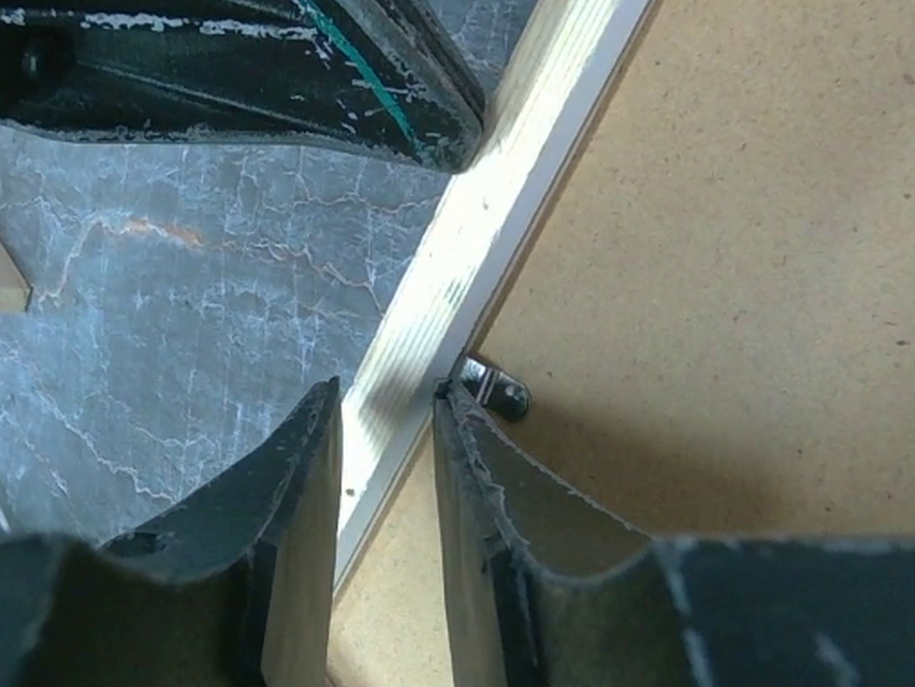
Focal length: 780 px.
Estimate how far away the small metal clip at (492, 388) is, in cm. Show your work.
Physical span ≈ 1.5 cm
Edge pixels: (460, 371), (528, 408)
Span in the image = √((528 − 460)² + (408 − 371)²) = 77 px
Depth = focal length × physical span ÷ span in the image = 780 × 1.5 ÷ 77 = 15.2 cm
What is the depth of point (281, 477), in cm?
9.5
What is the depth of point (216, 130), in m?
0.133
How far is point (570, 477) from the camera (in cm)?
13.5
